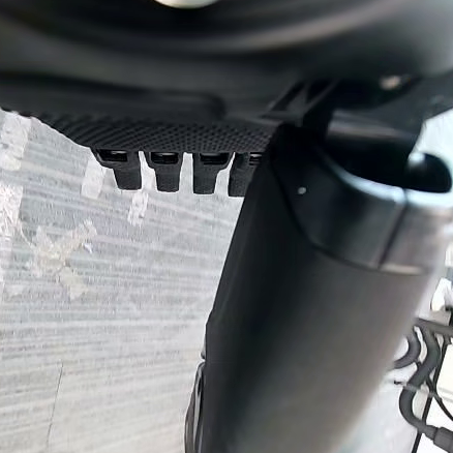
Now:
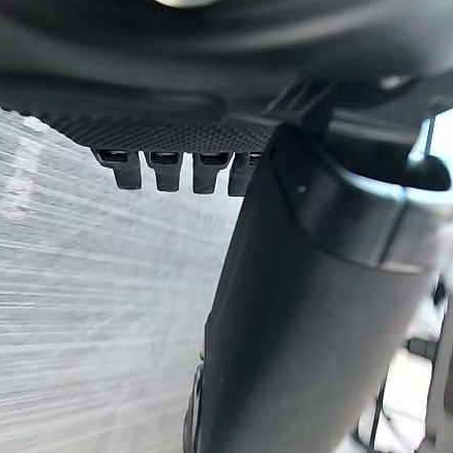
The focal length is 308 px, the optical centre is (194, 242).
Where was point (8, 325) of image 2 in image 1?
[131, 301]
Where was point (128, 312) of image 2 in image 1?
[211, 296]
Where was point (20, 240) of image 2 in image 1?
[140, 238]
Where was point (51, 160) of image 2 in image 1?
hidden
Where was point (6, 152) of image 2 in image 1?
hidden
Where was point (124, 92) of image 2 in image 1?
on the gripper
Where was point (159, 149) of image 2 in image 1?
on the gripper
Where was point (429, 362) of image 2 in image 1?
out of view
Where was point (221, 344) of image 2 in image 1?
on the gripper
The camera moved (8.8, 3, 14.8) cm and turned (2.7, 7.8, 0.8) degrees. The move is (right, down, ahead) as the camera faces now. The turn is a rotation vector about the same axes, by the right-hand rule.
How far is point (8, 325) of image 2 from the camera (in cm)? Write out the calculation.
In image 1: (131, 301)
Lens distortion: small
With the camera's turn undone = (131, 301) rotated by (-2.7, -7.8, -0.8) degrees = (86, 320)
Parallax in x = 86 - 8 = 78 px
Pixels from centre = 86 - 194 = -108 px
Depth = (focal length × move right - pixels from centre × move ahead) / parallax = (308 × 8.8 - (-108) × 14.8) / 78 = (2710.4 - (-1598.4)) / 78 = 4308.8 / 78 = 55.2 cm
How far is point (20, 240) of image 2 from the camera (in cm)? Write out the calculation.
In image 1: (140, 238)
Lens distortion: small
With the camera's turn undone = (140, 238) rotated by (-2.7, -7.8, -0.8) degrees = (95, 254)
Parallax in x = 95 - 20 = 75 px
Pixels from centre = 95 - 194 = -99 px
Depth = (focal length × move right - pixels from centre × move ahead) / parallax = (308 × 8.8 - (-99) × 14.8) / 75 = (2710.4 - (-1465.2)) / 75 = 4175.6 / 75 = 55.7 cm
